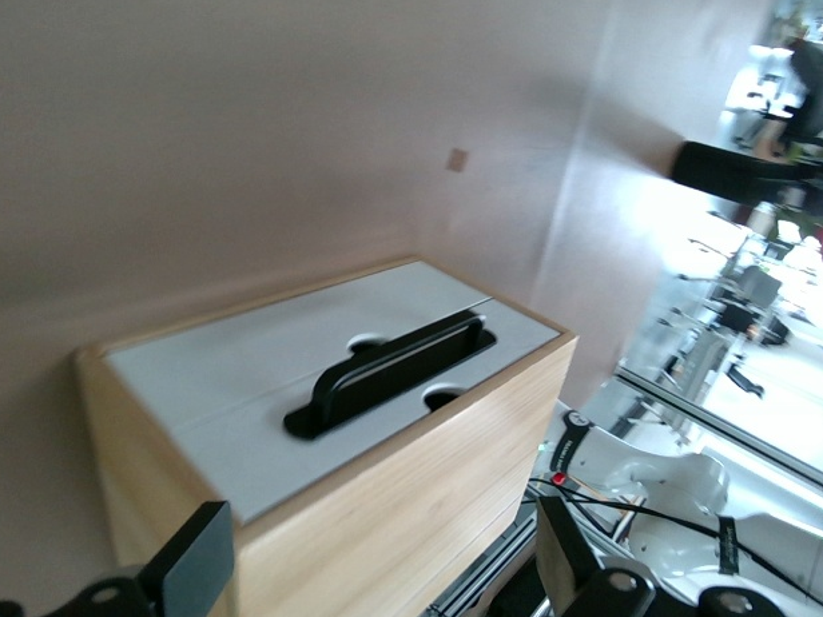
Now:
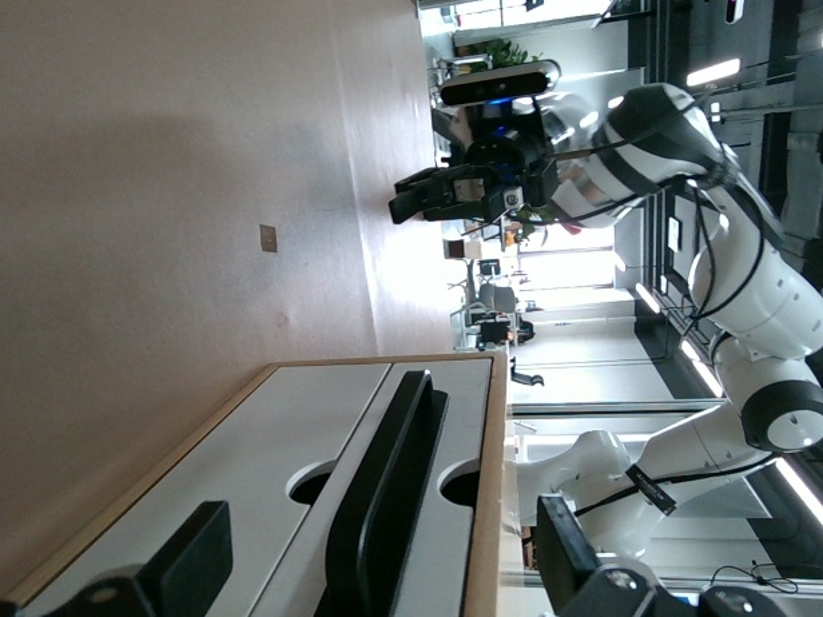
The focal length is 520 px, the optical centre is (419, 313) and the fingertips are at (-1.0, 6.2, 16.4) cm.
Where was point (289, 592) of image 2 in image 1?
[306, 389]
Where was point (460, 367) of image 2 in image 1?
[530, 327]
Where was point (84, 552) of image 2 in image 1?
[231, 316]
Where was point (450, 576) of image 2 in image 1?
[374, 435]
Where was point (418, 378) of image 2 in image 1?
[467, 317]
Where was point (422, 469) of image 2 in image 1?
[425, 375]
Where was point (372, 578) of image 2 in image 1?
[334, 406]
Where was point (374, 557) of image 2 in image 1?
[344, 398]
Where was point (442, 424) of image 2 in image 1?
[472, 356]
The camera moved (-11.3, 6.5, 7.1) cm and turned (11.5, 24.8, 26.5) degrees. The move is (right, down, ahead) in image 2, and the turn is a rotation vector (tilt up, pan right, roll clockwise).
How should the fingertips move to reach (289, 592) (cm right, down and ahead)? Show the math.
In image 1: (306, 389)
Lens distortion: small
With the camera's turn undone = (306, 389) rotated by (-11.5, -24.8, -26.5) degrees = (110, 643)
Shift in x = 110 - 289 = -179 px
Pixels from centre = 110 - 419 = -309 px
Depth = (focal length * move right - pixels from centre * move ahead) / shift = (520 * (-11.3) - (-309) * 7.1) / (-179) = (-5876 - (-2193.9)) / (-179) = -3682.1 / (-179) = 20.6 cm
Right of the camera ~ -5.2 cm
Down from the camera ~ 11.2 cm
From the fingertips = (right, down, depth) - fingertips = (-5.2, 11.2, 20.6) - (-1.0, 6.2, 16.4) = (-4.2, 5.0, 4.2) cm
Between the fingers? no
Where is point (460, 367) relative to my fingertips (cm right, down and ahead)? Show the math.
In image 1: (530, 327)
Lens distortion: small
With the camera's turn undone = (530, 327) rotated by (-11.5, -24.8, -26.5) degrees = (328, 431)
Shift in x = 328 - 460 = -132 px
Pixels from centre = 328 - 419 = -91 px
Depth = (focal length * move right - pixels from centre * move ahead) / shift = (520 * (-11.3) - (-91) * 7.1) / (-132) = (-5876 - (-646.1)) / (-132) = -5229.9 / (-132) = 39.6 cm
Right of the camera = (x - centre x) * depth / focal length = (460 - 419) * 39.6 / 520 = 3.1 cm
Down from the camera = (y - centre y) * depth / focal length = (367 - 313) * 39.6 / 520 = 4.1 cm
From the fingertips = (right, down, depth) - fingertips = (3.1, 4.1, 39.6) - (-1.0, 6.2, 16.4) = (4.1, -2.1, 23.2) cm
Between the fingers? no
